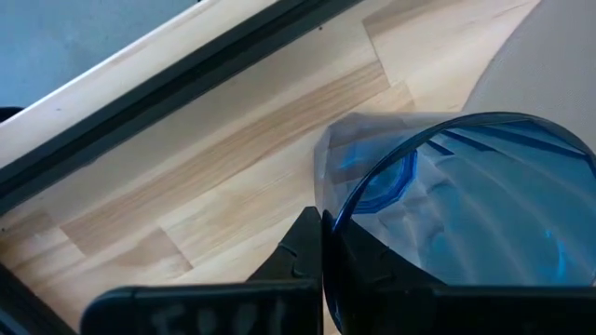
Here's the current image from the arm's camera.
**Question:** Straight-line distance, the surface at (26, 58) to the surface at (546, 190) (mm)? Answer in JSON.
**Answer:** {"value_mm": 272}

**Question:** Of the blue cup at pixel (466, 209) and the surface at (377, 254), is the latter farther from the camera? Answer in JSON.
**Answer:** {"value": false}

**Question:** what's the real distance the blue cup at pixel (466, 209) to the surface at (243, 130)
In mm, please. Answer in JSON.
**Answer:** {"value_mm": 130}

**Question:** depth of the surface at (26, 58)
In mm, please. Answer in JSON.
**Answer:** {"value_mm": 170}

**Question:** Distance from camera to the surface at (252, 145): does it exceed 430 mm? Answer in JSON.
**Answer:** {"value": false}

